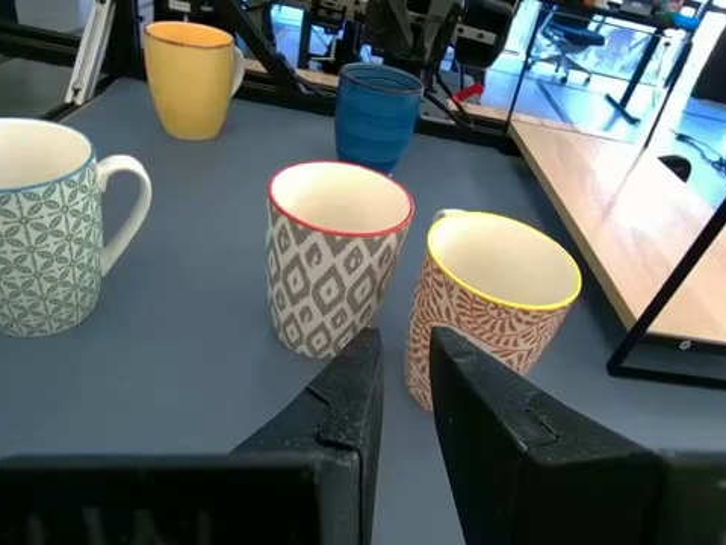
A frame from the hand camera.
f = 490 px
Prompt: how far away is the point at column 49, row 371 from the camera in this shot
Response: Its depth is about 27.2 cm.

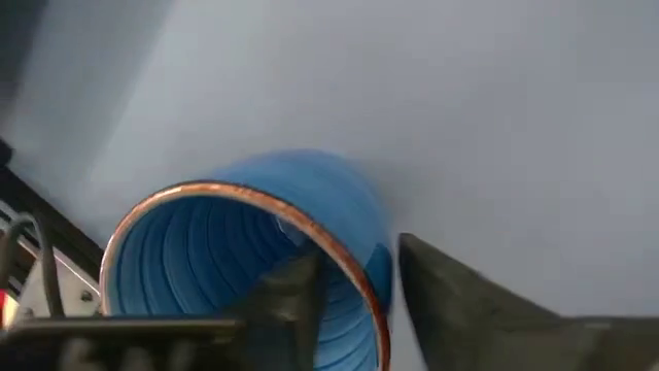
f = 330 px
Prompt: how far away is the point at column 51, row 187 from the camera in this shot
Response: Its depth is about 23.2 cm.

